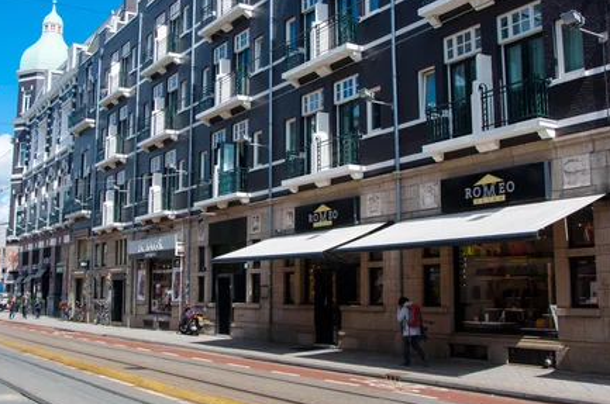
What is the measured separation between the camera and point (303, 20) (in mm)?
25063

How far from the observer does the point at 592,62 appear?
15.3 meters

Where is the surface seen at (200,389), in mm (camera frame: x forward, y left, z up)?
(12977, 1963, -3522)

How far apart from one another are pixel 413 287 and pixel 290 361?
391cm

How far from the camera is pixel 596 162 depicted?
49.1 feet

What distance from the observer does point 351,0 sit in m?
22.7

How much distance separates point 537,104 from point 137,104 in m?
26.8

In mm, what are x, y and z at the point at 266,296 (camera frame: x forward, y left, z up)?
(25331, 1399, -3452)

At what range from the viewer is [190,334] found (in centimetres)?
2890

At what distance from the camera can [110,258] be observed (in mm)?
40317

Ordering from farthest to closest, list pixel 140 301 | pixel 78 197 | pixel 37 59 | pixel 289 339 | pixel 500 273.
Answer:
pixel 37 59
pixel 78 197
pixel 140 301
pixel 289 339
pixel 500 273

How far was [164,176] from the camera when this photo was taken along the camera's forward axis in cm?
3413

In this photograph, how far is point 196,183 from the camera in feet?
103

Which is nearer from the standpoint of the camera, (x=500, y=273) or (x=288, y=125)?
(x=500, y=273)

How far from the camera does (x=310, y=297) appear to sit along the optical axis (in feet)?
78.1

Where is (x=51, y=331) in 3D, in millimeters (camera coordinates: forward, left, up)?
(33421, 12418, -6349)

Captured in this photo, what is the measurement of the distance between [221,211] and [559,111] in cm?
1607

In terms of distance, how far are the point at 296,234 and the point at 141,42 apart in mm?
19689

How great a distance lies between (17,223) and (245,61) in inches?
1560

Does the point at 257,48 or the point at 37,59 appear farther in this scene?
the point at 37,59

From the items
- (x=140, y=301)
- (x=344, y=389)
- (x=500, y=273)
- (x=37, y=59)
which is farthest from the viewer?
(x=37, y=59)

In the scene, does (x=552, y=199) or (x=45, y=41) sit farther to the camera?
(x=45, y=41)

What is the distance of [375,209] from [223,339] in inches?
360
